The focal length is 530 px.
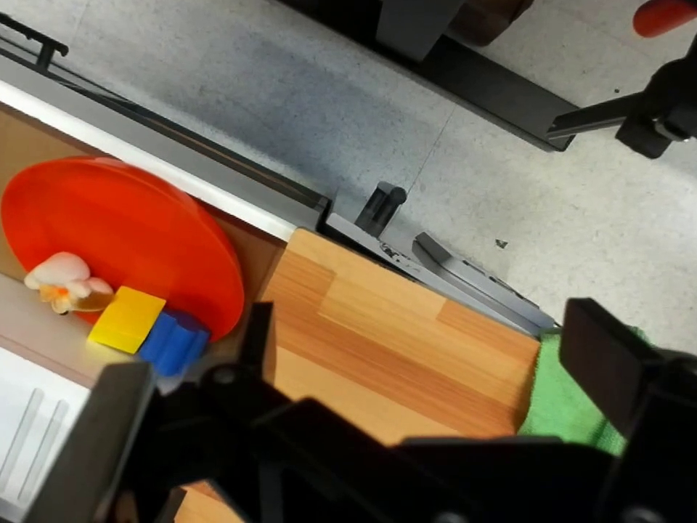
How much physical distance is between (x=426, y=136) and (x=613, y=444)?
0.706 metres

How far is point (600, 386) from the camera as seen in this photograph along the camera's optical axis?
5.59 inches

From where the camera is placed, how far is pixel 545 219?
0.977 metres

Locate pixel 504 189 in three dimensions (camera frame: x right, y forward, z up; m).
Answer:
(0.281, 0.972, 0.129)

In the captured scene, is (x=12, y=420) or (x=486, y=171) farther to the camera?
(x=486, y=171)

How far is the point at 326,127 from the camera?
96.4 centimetres

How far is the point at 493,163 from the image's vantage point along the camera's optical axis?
3.165ft

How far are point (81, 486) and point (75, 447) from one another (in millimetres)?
10

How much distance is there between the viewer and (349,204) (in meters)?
0.990

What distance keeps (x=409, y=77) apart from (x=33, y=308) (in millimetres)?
720

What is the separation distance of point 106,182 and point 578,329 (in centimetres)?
34.1

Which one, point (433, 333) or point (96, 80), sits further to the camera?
point (96, 80)

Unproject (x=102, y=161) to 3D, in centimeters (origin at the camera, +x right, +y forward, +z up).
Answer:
(-17.0, 36.3, 6.9)

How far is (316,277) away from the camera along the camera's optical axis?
0.350 m

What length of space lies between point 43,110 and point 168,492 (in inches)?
14.92

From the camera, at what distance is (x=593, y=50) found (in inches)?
35.88

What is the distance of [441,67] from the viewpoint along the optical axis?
907 mm

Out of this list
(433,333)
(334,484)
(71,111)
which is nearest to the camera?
(334,484)

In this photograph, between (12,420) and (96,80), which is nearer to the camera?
(12,420)

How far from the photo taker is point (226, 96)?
0.958 meters

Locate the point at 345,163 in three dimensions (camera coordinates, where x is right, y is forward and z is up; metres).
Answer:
(-0.005, 0.976, 0.180)

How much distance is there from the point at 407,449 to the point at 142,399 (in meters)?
0.051

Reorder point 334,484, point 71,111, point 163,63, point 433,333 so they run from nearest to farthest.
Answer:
point 334,484, point 433,333, point 71,111, point 163,63
